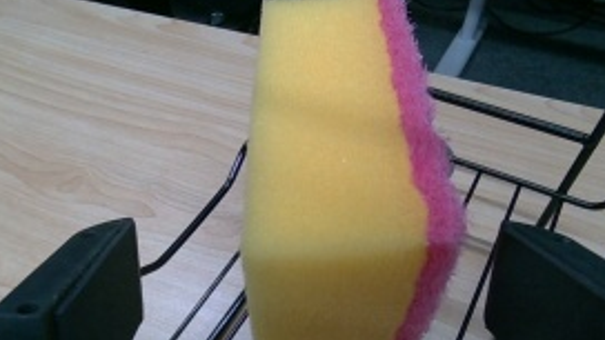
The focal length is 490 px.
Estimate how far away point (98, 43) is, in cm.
37.0
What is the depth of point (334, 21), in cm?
9.7
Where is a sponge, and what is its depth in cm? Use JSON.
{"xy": [352, 207], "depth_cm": 6.6}
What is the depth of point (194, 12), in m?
1.46
